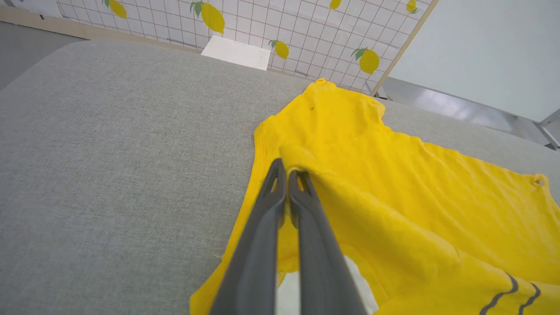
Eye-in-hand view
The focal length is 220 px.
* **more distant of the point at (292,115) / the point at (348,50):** The point at (348,50).
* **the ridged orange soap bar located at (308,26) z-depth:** Not in frame.
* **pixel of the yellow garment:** (393,197)
